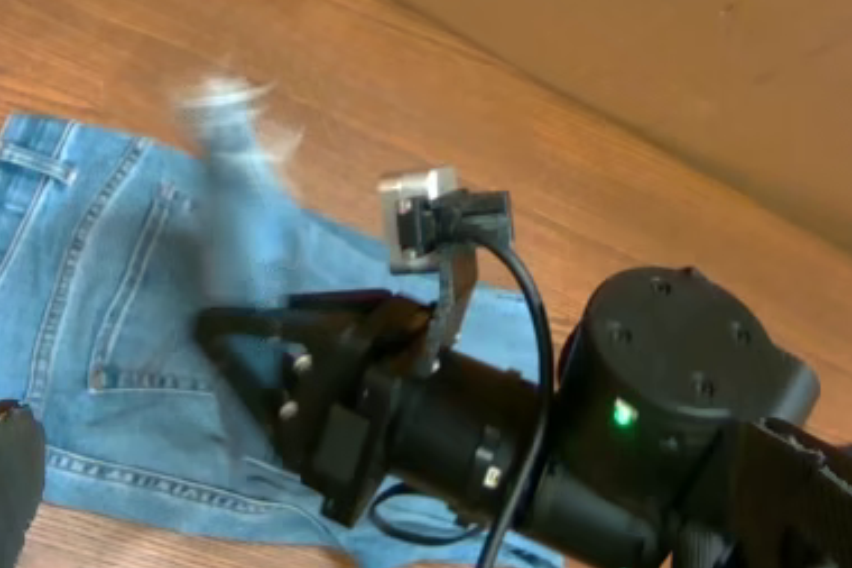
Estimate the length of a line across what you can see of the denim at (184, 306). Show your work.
Real span ≈ 30.7 cm
Edges: (137, 519), (231, 101)
Span in the image = √((231 − 137)² + (519 − 101)²) = 428 px
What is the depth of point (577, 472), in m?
0.249
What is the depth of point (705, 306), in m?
0.229
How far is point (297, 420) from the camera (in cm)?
27.5
